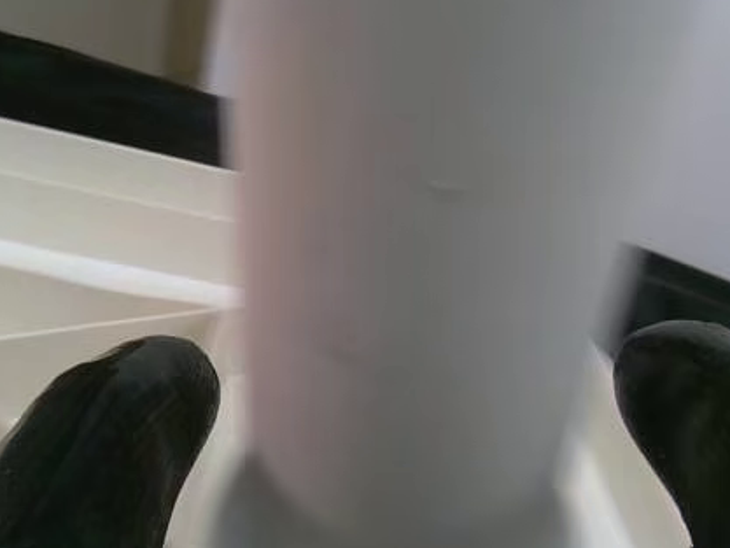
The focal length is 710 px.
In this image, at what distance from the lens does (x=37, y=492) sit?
62 millimetres

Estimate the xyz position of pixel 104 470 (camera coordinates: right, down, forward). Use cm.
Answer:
(-2.5, 1.9, 6.8)

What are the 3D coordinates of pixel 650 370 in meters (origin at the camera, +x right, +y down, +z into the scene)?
(0.037, 0.013, 0.092)

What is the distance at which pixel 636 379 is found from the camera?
0.094 meters

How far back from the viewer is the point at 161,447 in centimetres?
7.8

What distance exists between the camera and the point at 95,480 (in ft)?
0.217

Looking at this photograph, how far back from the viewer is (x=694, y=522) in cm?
8.2

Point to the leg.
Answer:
[410, 224]

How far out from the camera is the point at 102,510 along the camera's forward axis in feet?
0.215

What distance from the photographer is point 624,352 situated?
9.6 cm

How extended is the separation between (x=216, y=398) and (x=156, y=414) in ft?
0.039

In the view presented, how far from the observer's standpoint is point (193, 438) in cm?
8.5
